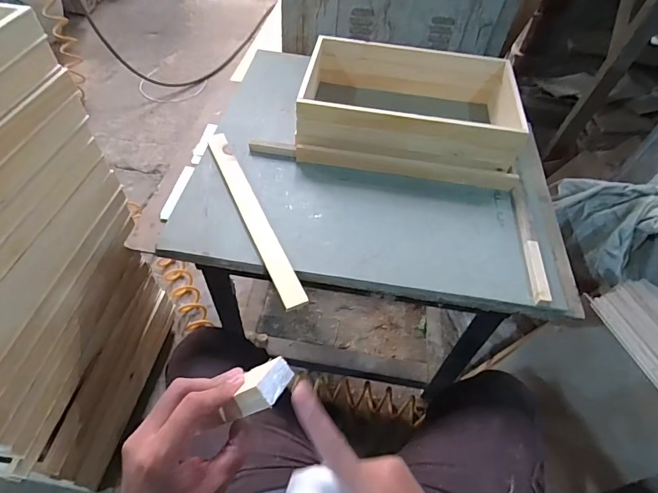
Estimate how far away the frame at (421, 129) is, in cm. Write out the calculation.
Edge pixels: (295, 105), (528, 124)
True span ~ 45.5 cm
Span in the image = sqrt((528 - 295)**2 + (124 - 105)**2) = 234 px
Focal length ~ 400 px
Depth = focal length * true span / span in the image = 400 * 45.5 / 234 = 77.8 cm
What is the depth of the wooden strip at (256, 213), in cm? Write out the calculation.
Edge pixels: (213, 134), (298, 306)
True span ~ 30.6 cm
Span in the image = sqrt((298 - 213)**2 + (306 - 134)**2) = 192 px
Depth = focal length * true span / span in the image = 400 * 30.6 / 192 = 63.8 cm
